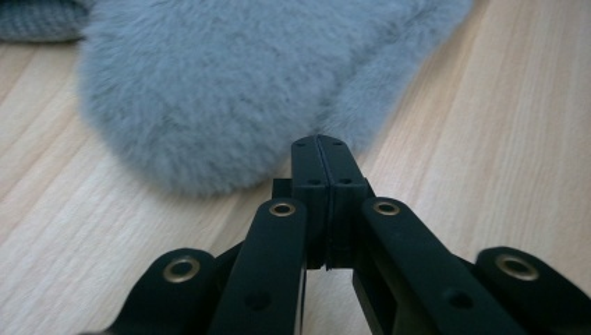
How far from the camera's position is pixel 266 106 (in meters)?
0.110

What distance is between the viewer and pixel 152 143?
0.111 meters

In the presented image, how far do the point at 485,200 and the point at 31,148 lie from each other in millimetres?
185

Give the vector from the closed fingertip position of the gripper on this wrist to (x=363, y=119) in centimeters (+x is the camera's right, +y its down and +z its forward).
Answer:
(1.7, -2.1, 1.0)

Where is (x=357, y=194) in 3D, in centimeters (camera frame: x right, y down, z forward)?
(1.6, 0.7, 7.8)

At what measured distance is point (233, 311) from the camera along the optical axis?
0.046 metres

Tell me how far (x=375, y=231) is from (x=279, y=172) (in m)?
0.053

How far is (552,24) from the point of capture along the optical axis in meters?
0.185

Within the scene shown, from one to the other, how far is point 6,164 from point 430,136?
171mm

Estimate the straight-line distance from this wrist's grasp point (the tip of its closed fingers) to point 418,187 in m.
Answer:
0.047

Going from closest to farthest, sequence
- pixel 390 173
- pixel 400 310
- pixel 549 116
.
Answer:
pixel 400 310
pixel 390 173
pixel 549 116

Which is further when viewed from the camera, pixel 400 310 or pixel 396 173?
pixel 396 173

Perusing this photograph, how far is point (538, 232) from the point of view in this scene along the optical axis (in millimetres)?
130

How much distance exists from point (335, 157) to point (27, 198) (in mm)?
108

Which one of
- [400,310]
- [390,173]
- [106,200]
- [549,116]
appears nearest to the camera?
[400,310]

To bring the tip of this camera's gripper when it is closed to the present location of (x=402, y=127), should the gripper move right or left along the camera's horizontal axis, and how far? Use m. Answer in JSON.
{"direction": "right", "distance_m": 0.039}

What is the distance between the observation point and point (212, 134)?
11.4cm

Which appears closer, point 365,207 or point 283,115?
point 365,207

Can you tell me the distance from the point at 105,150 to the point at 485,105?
0.577 feet

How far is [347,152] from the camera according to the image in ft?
0.310

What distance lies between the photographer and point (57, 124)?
117 mm

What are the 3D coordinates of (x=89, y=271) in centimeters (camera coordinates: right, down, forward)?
(-6.9, 3.5, 10.0)

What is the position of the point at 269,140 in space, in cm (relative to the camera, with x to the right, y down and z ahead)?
(-0.9, -1.0, 10.8)

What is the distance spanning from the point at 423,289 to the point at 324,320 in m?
0.066

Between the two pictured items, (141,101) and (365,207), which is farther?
(141,101)

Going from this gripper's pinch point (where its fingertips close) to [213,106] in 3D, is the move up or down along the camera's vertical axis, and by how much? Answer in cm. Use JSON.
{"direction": "up", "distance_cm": 2.5}

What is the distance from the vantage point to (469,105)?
0.496ft
